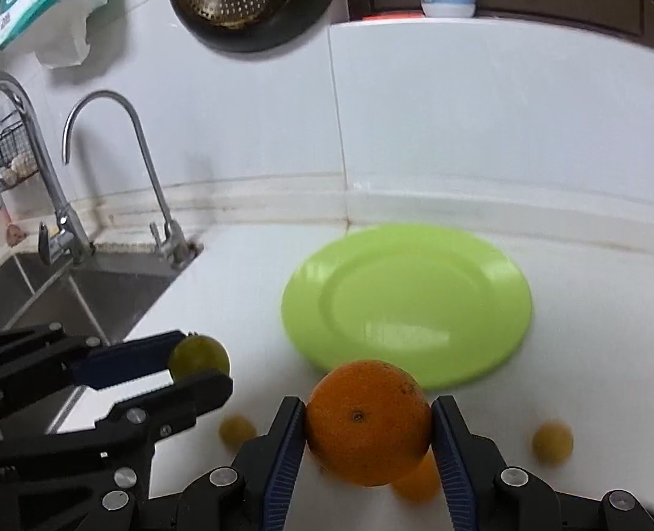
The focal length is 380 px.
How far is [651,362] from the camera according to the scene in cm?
21.7

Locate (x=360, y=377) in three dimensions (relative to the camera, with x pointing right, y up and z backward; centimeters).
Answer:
(1.0, -3.4, -10.9)

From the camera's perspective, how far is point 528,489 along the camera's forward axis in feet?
0.198

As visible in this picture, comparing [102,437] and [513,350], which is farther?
[513,350]

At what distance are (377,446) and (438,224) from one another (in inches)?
14.37

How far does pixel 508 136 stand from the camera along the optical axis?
1.157ft

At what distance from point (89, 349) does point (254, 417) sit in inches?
5.83

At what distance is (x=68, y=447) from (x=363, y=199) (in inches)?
15.95

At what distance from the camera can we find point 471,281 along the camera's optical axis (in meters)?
0.330

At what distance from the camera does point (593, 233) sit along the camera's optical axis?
355 millimetres

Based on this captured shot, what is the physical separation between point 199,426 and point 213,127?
0.375m

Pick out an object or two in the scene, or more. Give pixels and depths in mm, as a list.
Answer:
- plate (406, 306): 320 mm
- steel sink (58, 294): 506 mm
- green fruit (198, 355): 153 mm

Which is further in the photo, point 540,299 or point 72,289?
point 72,289

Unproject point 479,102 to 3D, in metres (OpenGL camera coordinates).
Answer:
(0.154, 0.175, -0.344)

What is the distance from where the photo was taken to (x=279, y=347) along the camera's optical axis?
0.310 meters

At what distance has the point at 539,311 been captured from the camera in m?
0.294

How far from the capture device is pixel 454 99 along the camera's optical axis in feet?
1.156

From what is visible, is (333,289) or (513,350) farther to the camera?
(333,289)
